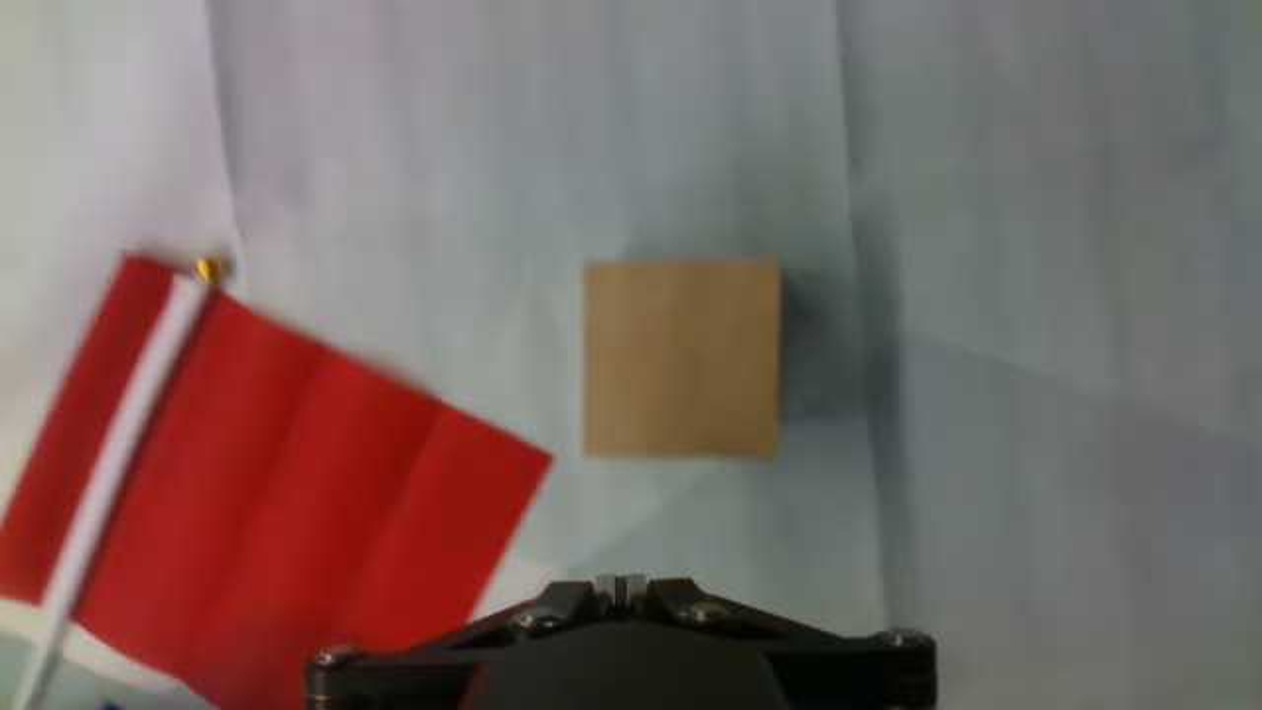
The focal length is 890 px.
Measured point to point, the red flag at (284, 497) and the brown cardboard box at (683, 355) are 0.16 meters apart.
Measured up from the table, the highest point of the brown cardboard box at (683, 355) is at 0.06 meters.
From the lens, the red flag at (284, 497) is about 0.32 meters away.
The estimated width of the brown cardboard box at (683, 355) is 0.06 meters.
